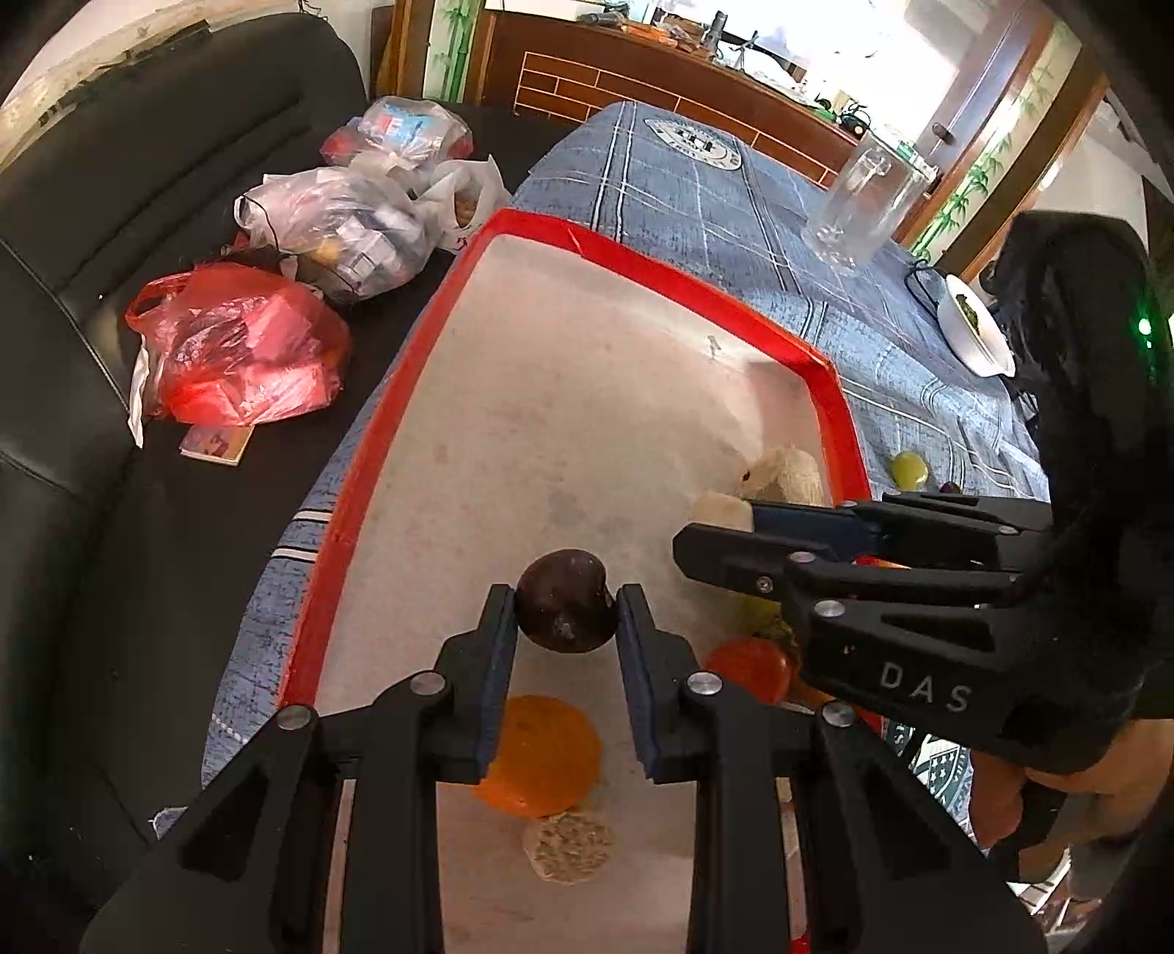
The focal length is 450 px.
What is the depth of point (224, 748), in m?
0.104
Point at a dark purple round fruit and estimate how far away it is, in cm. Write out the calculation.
Pixel: (567, 600)
Endpoints: (555, 550), (573, 653)
Span in the image = sqrt((573 - 555)^2 + (653 - 550)^2) = 105 px
Physical span: about 2.7 cm
Depth = focal length * physical span / span in the image = 450 * 2.7 / 105 = 11.6 cm
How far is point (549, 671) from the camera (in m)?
0.134
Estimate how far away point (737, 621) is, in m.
0.160
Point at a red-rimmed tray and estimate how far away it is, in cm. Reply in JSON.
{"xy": [646, 272], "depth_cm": 20.0}
